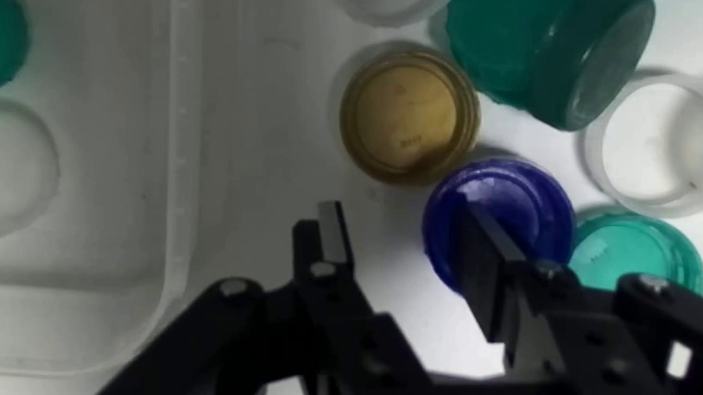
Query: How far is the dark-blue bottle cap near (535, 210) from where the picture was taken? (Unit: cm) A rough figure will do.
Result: 19 cm
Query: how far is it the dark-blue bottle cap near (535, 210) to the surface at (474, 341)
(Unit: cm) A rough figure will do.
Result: 5 cm
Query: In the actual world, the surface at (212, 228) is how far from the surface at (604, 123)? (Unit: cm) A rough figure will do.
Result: 12 cm
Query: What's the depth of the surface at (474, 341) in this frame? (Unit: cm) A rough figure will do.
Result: 21 cm
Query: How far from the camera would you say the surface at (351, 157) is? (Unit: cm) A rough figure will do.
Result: 19 cm
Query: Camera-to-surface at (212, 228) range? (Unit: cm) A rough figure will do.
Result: 20 cm
